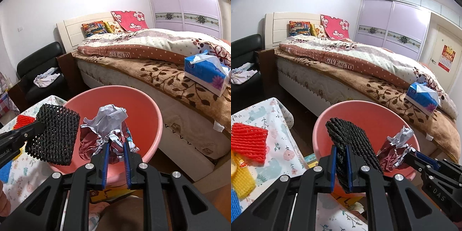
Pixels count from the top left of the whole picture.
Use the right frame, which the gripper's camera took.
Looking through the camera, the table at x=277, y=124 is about 20.8 centimeters away.
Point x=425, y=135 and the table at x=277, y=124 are 48.4 centimeters apart.
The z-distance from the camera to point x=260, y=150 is 14.3 centimeters.
